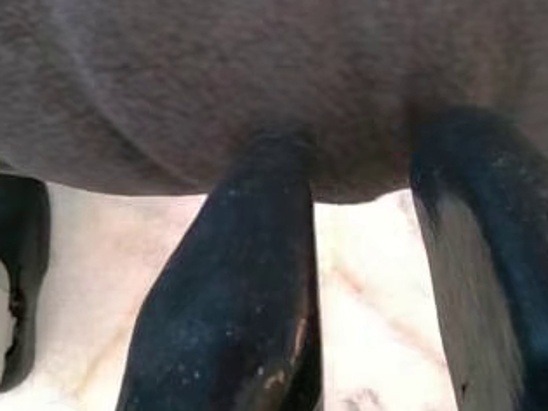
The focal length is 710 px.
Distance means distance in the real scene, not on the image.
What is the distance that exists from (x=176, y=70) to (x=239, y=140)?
1.3 centimetres

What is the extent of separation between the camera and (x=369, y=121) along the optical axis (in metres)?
0.094

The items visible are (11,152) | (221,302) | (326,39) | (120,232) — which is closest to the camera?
(221,302)

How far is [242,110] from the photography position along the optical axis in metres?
0.094

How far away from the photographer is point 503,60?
0.312 feet

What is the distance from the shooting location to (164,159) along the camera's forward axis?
0.337 ft

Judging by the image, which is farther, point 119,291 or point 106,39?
point 119,291

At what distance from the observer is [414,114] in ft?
0.307

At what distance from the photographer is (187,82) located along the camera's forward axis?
93 mm

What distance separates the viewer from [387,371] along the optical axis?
2.311 ft

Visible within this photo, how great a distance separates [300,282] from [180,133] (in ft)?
0.133

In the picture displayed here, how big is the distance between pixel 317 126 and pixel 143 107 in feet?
0.080

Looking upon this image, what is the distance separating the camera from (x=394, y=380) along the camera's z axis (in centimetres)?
70.7

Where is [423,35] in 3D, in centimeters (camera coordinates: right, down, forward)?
(1.9, -2.2, 9.0)

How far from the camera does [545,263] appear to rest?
62 mm

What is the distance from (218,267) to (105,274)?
1.973ft

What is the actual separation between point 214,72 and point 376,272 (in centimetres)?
61.9

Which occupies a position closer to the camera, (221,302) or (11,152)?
(221,302)

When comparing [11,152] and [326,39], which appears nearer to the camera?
[326,39]

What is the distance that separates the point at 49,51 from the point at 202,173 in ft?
0.090

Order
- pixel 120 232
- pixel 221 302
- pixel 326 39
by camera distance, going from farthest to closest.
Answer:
pixel 120 232, pixel 326 39, pixel 221 302

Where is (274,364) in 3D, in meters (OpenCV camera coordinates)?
(0.000, 0.013, 0.058)

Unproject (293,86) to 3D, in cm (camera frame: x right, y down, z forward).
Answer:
(0.2, -1.6, 9.2)
